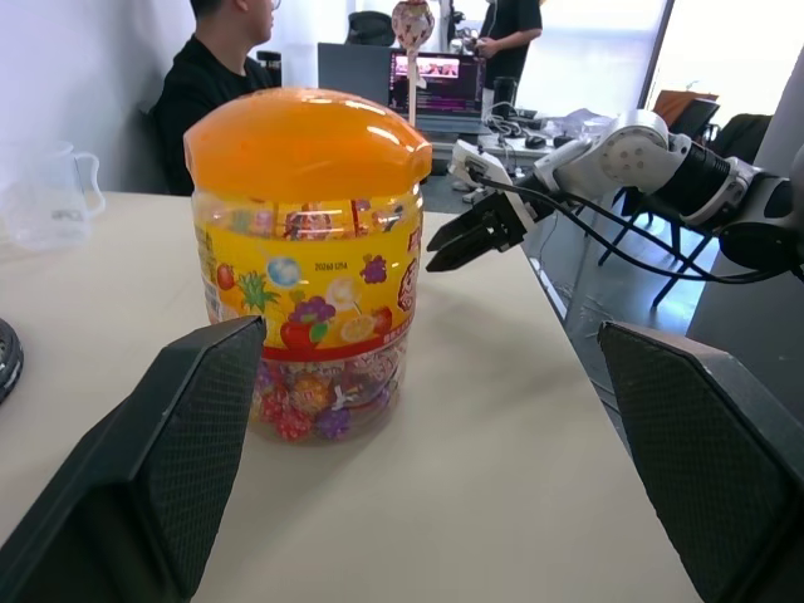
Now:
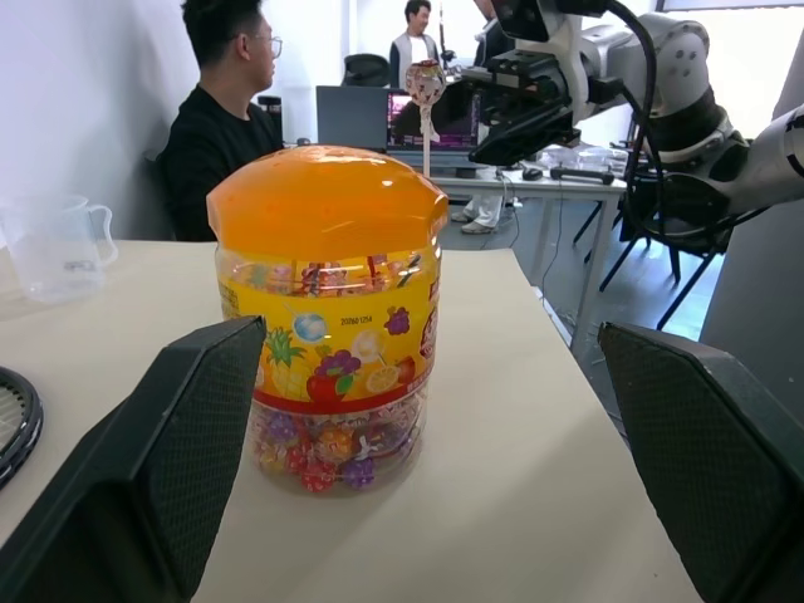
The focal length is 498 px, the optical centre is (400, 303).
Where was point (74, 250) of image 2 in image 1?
[61, 199]
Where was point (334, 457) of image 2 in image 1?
[309, 406]
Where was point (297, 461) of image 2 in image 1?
[272, 409]
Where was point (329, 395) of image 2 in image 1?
[303, 342]
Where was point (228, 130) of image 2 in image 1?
[223, 84]
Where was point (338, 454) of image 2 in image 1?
[313, 403]
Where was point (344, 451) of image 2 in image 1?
[319, 400]
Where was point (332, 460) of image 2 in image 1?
[307, 409]
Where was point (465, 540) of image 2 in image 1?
[436, 491]
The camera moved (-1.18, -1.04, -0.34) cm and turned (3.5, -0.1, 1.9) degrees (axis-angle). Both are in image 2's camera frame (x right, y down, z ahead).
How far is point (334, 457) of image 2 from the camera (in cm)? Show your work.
Match in image 1: (309, 406)
Lens distortion: small
Corrected for the turn = (309, 406) rotated by (-3.5, 0.1, -1.9) degrees = (313, 441)
Parallax in x = 313 − 334 = -21 px
Pixels from centre = 313 − 400 = -87 px
Depth = (focal length × move right − pixels from centre × move ahead) ÷ parallax = (498 × (-1.18) − (-87) × (-0.34)) ÷ (-21) = (-587.64 − 29.58) ÷ (-21) = -617.22 ÷ (-21) = 29.4 cm
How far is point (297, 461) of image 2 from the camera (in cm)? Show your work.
Match in image 1: (272, 409)
Lens distortion: small
Corrected for the turn = (272, 409) rotated by (-3.5, 0.1, -1.9) degrees = (275, 445)
Parallax in x = 275 − 297 = -22 px
Pixels from centre = 275 − 400 = -125 px
Depth = (focal length × move right − pixels from centre × move ahead) ÷ parallax = (498 × (-1.18) − (-125) × (-0.34)) ÷ (-22) = (-587.64 − 42.5) ÷ (-22) = -630.14 ÷ (-22) = 28.6 cm
